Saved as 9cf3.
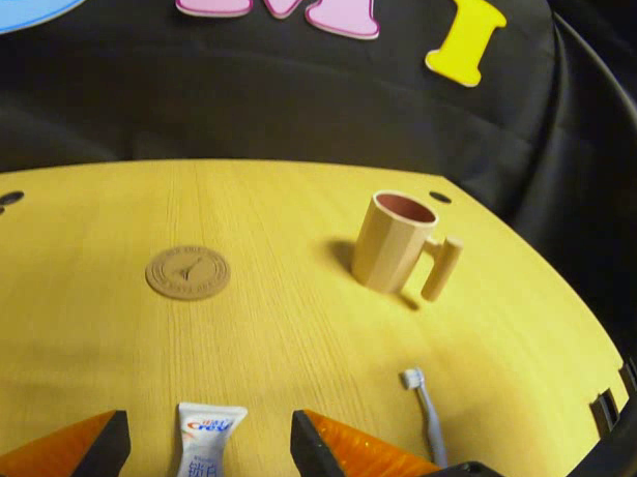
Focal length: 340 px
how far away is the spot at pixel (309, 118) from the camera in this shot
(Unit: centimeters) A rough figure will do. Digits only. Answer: 61
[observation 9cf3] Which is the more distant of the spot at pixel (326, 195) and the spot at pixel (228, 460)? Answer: spot at pixel (326, 195)
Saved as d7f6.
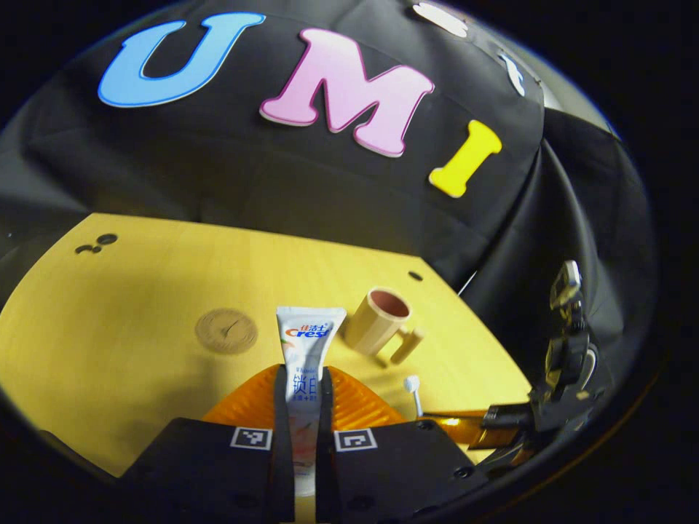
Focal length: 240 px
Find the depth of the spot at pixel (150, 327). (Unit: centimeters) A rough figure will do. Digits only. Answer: 22
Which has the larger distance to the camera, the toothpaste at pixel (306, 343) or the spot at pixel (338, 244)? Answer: spot at pixel (338, 244)
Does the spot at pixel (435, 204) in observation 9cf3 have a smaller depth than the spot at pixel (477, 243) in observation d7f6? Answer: Yep
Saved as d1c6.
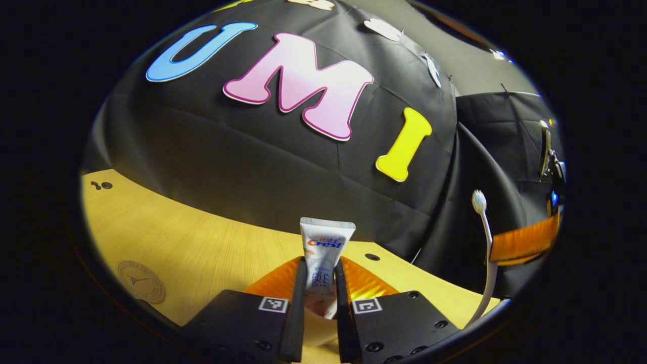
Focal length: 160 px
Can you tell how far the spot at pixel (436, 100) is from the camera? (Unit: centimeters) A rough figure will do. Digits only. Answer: 53
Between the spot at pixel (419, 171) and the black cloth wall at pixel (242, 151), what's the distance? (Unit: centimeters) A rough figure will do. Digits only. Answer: 63
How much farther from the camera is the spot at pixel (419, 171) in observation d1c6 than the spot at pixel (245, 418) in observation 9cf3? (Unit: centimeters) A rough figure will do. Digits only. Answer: 38
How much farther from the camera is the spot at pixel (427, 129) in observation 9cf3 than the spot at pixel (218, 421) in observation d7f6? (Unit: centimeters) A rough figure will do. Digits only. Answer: 67
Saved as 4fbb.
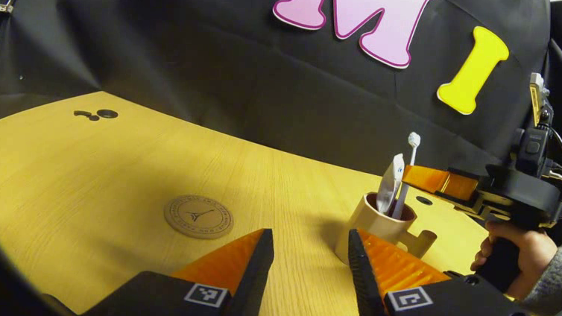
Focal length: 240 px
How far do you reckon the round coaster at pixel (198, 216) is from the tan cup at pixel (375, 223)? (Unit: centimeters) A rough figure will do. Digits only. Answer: 22
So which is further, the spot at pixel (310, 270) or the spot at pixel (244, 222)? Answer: spot at pixel (244, 222)
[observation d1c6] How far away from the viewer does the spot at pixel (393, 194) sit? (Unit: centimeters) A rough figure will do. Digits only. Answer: 57
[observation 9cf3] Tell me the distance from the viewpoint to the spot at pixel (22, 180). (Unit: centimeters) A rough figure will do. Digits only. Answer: 42
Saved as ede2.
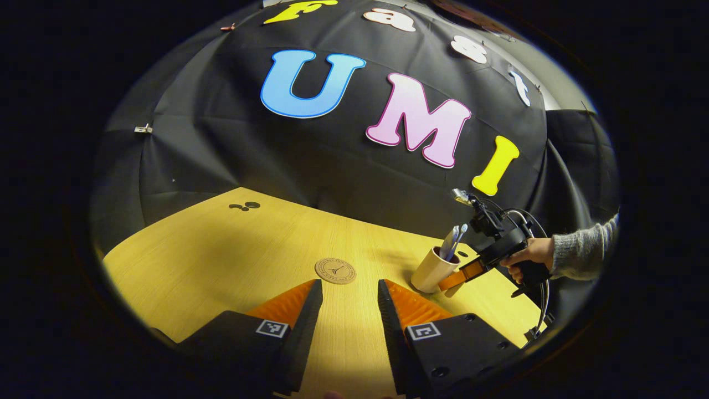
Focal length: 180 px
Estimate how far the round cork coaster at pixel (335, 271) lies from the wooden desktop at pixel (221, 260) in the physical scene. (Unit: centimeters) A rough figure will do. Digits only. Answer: 23
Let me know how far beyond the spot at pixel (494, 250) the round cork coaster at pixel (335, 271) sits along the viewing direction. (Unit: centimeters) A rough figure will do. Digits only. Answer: 11
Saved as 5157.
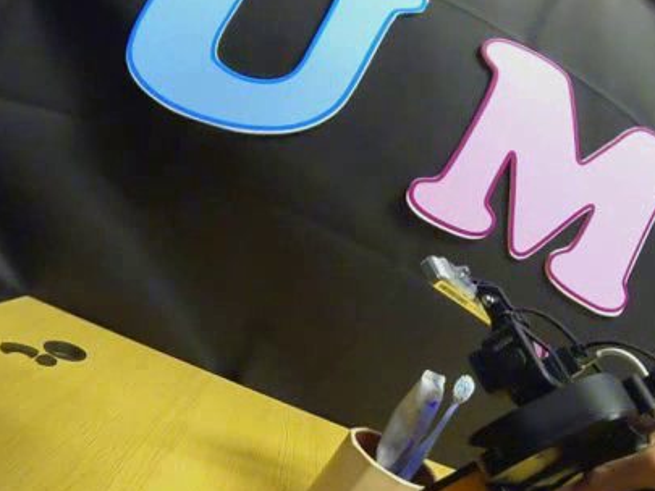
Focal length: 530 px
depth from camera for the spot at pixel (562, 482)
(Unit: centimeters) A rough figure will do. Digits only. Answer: 26
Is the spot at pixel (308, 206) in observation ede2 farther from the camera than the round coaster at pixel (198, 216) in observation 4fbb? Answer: Yep
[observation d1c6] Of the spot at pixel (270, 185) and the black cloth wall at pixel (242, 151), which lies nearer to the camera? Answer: black cloth wall at pixel (242, 151)
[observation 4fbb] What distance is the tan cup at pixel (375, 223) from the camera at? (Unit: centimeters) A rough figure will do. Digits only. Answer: 26
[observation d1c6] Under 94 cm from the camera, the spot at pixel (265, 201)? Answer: Yep
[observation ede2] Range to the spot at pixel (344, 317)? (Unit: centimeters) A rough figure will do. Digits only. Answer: 23
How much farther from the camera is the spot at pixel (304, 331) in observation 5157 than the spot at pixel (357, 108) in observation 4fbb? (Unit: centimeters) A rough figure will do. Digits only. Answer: 12
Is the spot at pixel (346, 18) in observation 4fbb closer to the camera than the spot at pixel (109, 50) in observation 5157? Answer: Yep
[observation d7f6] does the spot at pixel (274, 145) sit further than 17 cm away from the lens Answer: Yep
